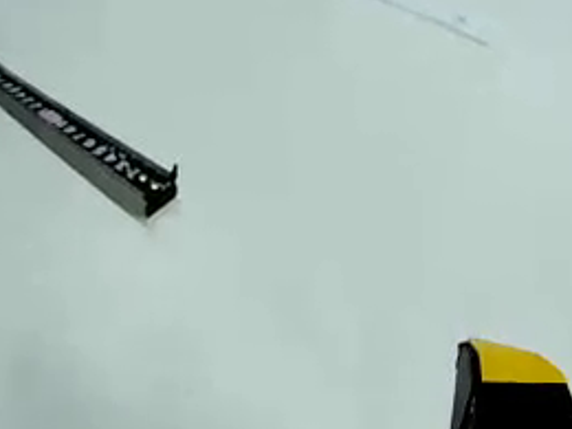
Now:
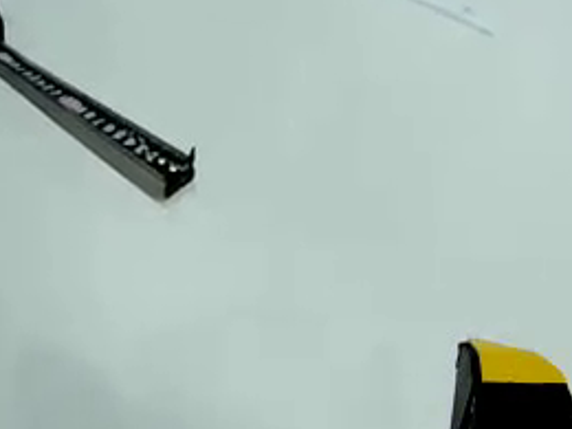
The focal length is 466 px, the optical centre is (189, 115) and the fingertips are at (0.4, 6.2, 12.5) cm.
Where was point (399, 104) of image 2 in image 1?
[390, 117]
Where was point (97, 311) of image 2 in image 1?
[77, 331]
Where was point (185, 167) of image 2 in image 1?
[167, 185]
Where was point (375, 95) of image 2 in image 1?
[365, 108]
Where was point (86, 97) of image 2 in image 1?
[67, 111]
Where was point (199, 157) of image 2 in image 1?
[181, 174]
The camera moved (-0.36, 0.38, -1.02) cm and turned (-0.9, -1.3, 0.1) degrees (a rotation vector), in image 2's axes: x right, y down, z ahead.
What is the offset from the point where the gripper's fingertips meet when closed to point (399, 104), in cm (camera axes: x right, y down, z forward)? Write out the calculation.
In image 1: (390, 117)
Lens distortion: too large to triangulate
Depth ≈ 33.3 cm
Right of the camera ≈ 16.1 cm
Down from the camera ≈ -0.9 cm
Offset = (right, down, depth) - fingertips = (16.1, -0.9, 33.3) - (0.4, 6.2, 12.5) = (15.7, -7.1, 20.8) cm
Between the fingers? no
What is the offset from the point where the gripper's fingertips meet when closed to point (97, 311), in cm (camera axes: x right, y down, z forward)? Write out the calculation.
In image 1: (77, 331)
Lens distortion: too large to triangulate
Depth ≈ 20.3 cm
Right of the camera ≈ -4.3 cm
Down from the camera ≈ 9.2 cm
Offset = (right, down, depth) - fingertips = (-4.3, 9.2, 20.3) - (0.4, 6.2, 12.5) = (-4.7, 3.0, 7.8) cm
Between the fingers? no
